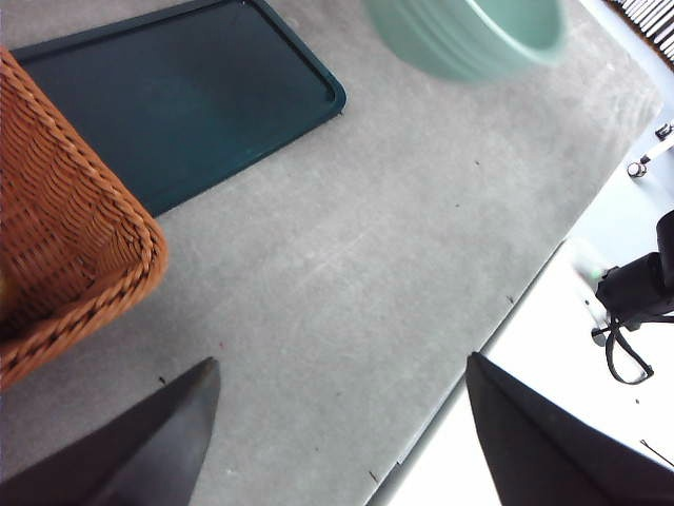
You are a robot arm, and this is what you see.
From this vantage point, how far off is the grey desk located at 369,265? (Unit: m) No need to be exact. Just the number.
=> 0.41
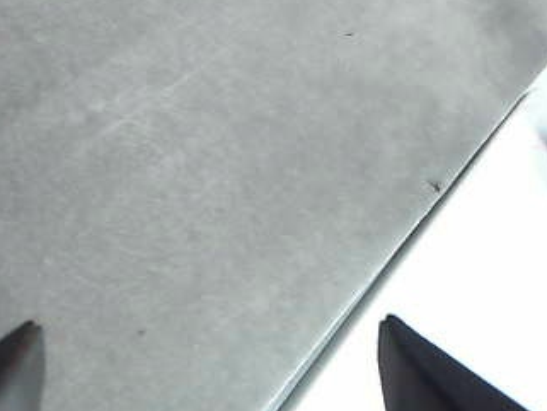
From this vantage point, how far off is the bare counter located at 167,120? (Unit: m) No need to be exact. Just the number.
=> 0.39
